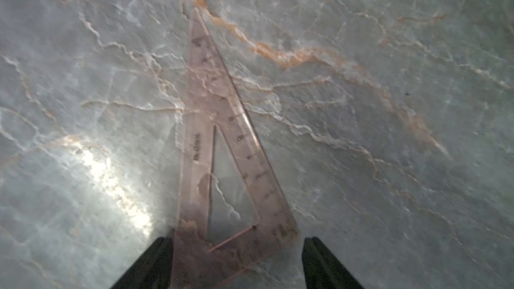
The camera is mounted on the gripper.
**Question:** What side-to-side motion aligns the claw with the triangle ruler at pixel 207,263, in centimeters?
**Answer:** Best guess: 1.4 cm left.

